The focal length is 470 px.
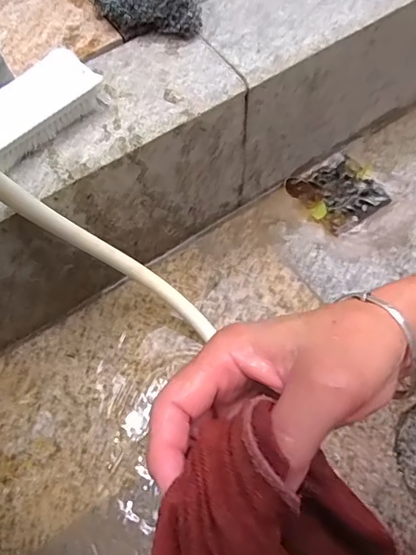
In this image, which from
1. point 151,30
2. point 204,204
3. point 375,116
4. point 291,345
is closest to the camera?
point 291,345

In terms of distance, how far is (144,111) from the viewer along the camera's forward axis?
0.410 metres

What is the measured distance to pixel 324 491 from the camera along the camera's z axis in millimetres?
202

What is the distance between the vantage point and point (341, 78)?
50.8 centimetres

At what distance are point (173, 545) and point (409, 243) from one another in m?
0.492

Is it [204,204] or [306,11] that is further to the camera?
[204,204]

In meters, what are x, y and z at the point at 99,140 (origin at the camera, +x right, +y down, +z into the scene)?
(-0.094, -0.119, 0.399)

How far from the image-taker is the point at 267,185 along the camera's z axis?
0.597 meters

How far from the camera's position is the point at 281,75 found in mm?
445

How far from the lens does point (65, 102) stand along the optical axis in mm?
382

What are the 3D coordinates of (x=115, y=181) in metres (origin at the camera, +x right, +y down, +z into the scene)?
(-0.084, -0.087, 0.420)

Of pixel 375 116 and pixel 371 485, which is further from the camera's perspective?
pixel 375 116

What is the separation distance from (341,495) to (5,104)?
0.367 m

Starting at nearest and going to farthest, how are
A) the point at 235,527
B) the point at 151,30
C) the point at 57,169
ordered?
1. the point at 235,527
2. the point at 57,169
3. the point at 151,30

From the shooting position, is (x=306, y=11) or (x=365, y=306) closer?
(x=365, y=306)

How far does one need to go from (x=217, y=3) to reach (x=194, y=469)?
0.451m

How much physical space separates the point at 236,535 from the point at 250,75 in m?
0.380

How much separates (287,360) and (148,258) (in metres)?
0.378

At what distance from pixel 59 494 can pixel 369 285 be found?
15.93 inches

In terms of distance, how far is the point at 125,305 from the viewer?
559 millimetres

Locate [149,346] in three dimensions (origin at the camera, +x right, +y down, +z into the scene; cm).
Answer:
(-6.7, 7.8, 53.4)

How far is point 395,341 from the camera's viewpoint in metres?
0.214

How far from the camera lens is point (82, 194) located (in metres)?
0.408
